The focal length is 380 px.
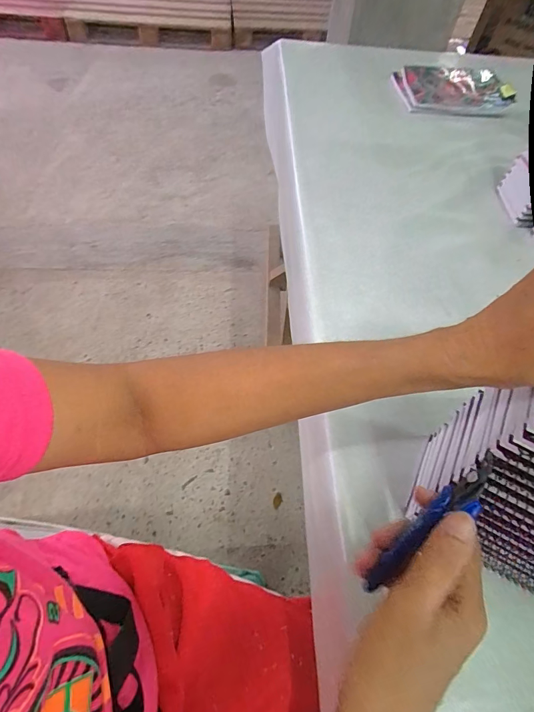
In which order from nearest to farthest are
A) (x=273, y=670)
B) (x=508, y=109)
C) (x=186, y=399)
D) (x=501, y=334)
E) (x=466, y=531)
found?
(x=501, y=334) → (x=466, y=531) → (x=186, y=399) → (x=273, y=670) → (x=508, y=109)

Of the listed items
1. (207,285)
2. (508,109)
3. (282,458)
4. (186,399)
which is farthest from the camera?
(207,285)

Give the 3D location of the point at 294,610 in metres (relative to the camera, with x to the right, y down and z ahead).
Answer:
(0.035, 0.324, 0.480)

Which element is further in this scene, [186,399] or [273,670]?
[273,670]

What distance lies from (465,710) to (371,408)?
0.237 m

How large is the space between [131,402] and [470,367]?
213mm

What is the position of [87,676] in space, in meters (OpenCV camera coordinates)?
(-0.123, 0.219, 0.258)

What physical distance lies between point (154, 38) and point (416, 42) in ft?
6.339

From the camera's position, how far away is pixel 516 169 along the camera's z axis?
1.845 ft

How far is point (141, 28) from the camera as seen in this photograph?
2175 millimetres

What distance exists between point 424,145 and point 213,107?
1758mm

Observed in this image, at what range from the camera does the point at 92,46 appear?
2071mm

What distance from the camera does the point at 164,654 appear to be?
0.386 m

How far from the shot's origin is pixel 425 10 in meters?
0.847

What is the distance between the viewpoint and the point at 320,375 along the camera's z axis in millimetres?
231

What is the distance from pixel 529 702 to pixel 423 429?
8.32 inches

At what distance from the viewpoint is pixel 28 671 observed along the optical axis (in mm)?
197

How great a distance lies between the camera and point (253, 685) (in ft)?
1.400

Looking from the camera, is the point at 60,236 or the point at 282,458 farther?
the point at 60,236

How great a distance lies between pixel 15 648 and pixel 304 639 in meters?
0.371

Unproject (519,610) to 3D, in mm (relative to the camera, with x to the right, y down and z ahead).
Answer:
(205, 206, 306)

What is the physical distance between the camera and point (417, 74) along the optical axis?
724 mm
